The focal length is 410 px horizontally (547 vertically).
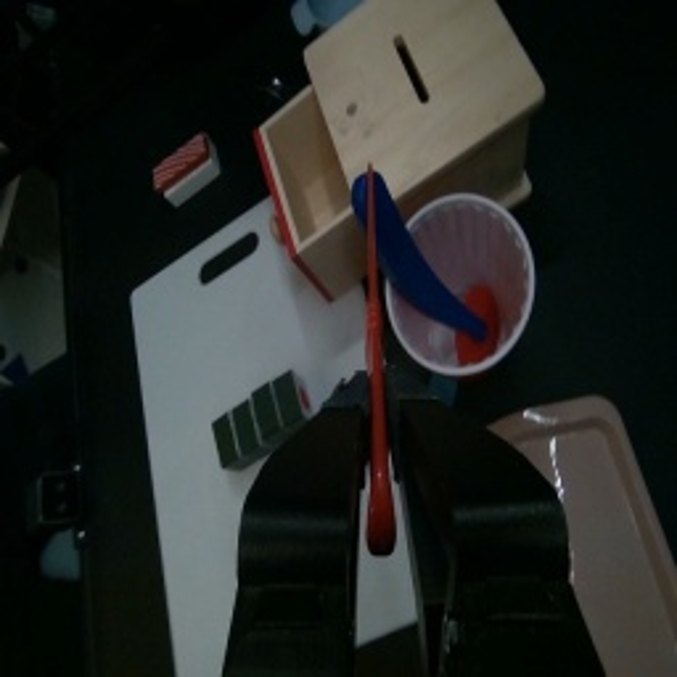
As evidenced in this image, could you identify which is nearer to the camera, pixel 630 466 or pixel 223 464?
pixel 630 466

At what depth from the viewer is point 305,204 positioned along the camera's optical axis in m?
0.431

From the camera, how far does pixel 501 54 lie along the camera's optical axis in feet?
1.014

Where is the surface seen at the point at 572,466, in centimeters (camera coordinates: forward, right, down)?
(34.1, 19.2, 7.9)

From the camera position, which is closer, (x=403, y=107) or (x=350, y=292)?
(x=403, y=107)

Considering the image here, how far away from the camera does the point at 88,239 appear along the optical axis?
22.02 inches

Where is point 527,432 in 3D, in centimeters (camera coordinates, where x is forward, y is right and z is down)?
(35.4, 16.0, 6.0)

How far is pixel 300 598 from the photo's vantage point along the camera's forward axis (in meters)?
0.070

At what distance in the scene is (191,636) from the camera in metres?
0.406

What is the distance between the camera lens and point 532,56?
0.427 meters

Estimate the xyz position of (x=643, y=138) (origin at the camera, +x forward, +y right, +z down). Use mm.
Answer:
(378, 280, -139)

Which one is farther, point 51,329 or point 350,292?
point 51,329

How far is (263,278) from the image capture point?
465 millimetres

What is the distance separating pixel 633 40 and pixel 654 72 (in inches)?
1.30

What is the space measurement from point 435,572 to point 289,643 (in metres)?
0.050

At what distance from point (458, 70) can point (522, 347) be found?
0.186 meters

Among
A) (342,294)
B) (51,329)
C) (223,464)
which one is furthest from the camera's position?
(51,329)

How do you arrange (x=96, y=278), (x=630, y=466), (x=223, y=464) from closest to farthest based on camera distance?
(x=630, y=466)
(x=223, y=464)
(x=96, y=278)

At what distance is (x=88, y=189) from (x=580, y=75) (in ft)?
2.037

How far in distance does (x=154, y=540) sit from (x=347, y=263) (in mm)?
302

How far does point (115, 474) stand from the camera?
0.470 metres

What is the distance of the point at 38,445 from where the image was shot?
0.499 metres

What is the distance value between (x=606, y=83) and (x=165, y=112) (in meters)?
0.530
